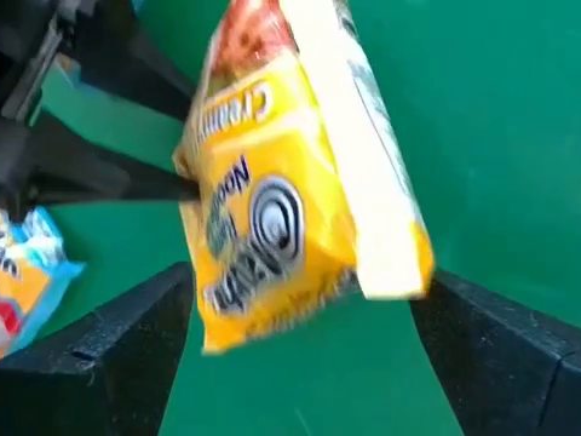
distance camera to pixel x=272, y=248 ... 0.11 m
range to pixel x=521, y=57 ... 0.15 m
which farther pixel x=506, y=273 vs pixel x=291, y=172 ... pixel x=506, y=273
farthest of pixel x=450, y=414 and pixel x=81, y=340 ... pixel x=450, y=414
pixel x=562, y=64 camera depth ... 0.15 m
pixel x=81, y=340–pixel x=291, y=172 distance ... 0.06 m
